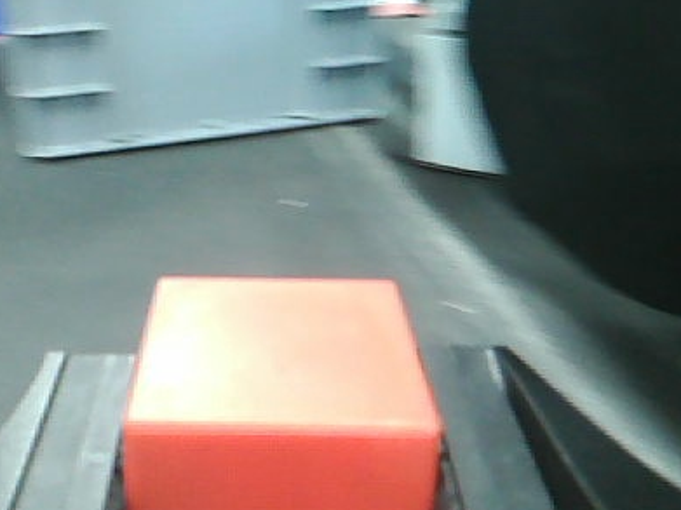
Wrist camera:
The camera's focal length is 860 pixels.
Prompt: Compare the point at (117, 30) with the magnetic block near (279, 446): which one is closer to the camera?
Response: The magnetic block near (279, 446).

Prompt: Is the point at (417, 505) nearer to the point the photo was taken from than the point at (554, 307)?
Response: Yes.

Prompt: Find the depth of the point at (556, 13). No need to be exact.
Response: 53 centimetres.

